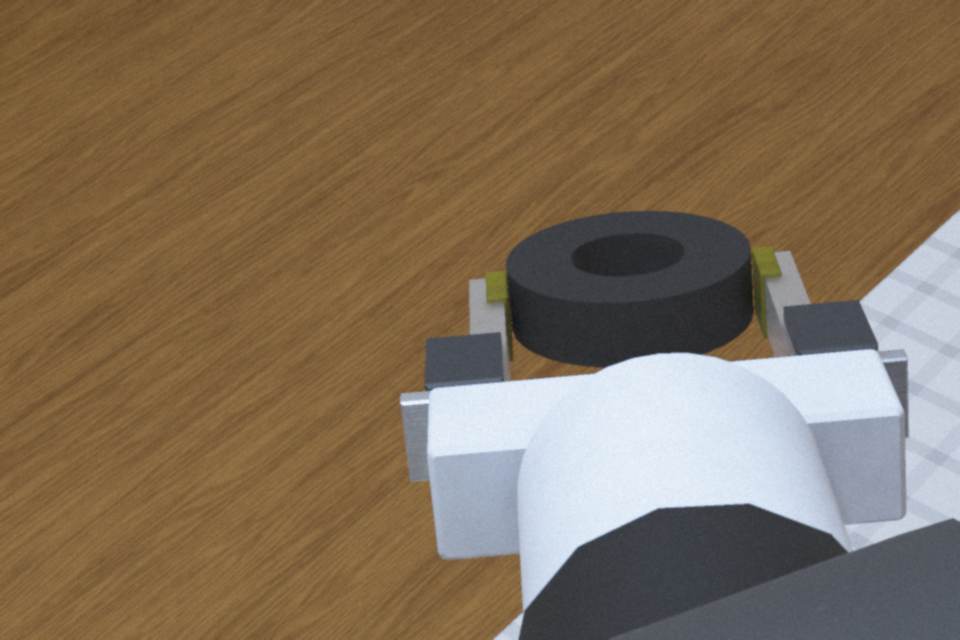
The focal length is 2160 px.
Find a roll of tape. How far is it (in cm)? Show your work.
Location: (630, 307)
Opposite edges: (509, 299), (751, 276)
Size in the image = sqrt((751 - 509)^2 + (299 - 276)^2) = 243 px
True size ≈ 6.6 cm
Depth = focal length * true size / size in the image = 2160 * 6.6 / 243 = 58.7 cm
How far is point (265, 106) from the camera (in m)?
2.428
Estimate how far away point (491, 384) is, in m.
0.517
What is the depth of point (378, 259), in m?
2.213
